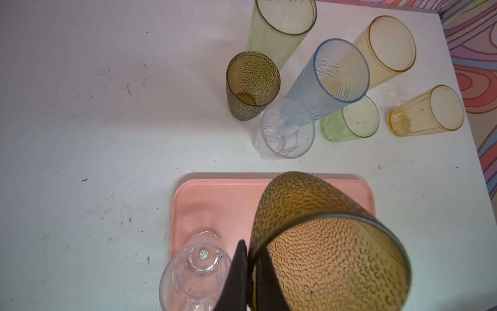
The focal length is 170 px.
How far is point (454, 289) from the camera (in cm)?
37.3
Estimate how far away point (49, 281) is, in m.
0.240
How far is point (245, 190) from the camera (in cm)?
31.0
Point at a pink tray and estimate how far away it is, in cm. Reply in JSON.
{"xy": [214, 205], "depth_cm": 29.5}
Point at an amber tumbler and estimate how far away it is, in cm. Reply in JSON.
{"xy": [339, 259], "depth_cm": 10.2}
